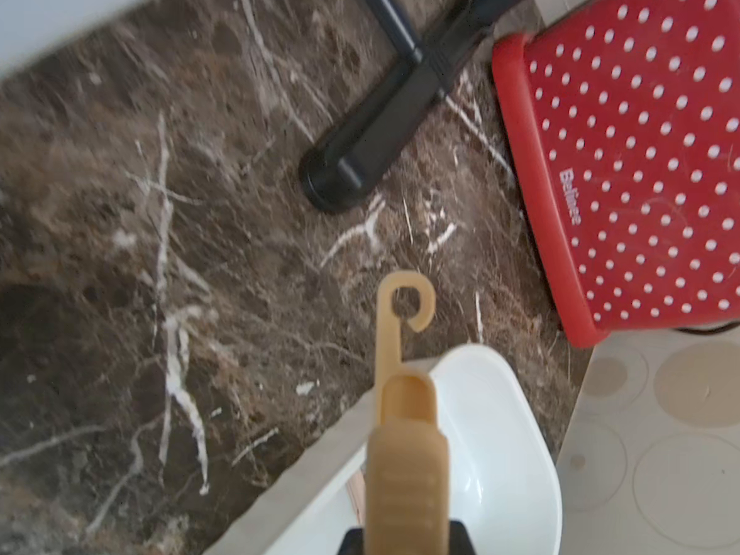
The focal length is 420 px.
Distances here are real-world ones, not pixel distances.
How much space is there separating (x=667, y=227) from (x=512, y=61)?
17.7 centimetres

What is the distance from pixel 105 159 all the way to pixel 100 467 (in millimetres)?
125

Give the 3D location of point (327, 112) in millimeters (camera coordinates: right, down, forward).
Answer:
(-26, -97, 279)

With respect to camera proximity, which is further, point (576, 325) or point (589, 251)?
point (576, 325)

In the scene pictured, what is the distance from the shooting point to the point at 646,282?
32.7 cm

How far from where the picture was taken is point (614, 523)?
375 millimetres

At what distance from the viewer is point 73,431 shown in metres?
0.182

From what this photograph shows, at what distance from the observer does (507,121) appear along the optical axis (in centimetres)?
36.8

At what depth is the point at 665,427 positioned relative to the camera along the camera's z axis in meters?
0.407

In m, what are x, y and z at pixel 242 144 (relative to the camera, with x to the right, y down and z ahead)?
(-0.068, -0.067, 0.242)

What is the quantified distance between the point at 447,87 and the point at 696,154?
17.8cm

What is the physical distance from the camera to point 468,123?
36.3 cm

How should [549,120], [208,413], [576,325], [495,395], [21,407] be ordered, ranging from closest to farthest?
[21,407] < [208,413] < [495,395] < [549,120] < [576,325]

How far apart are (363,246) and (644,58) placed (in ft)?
0.758

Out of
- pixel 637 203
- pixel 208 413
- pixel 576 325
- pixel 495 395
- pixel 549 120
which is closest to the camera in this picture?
pixel 208 413

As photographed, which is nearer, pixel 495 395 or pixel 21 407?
pixel 21 407

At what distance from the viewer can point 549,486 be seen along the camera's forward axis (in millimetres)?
267

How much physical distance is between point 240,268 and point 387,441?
18.4 centimetres

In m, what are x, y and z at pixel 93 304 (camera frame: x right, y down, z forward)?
(-0.118, 0.012, 0.192)

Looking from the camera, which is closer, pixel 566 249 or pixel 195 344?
pixel 195 344

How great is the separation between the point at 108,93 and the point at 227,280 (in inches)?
3.65

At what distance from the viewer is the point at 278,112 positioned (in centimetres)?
25.8

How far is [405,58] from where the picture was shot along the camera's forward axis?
28.9cm
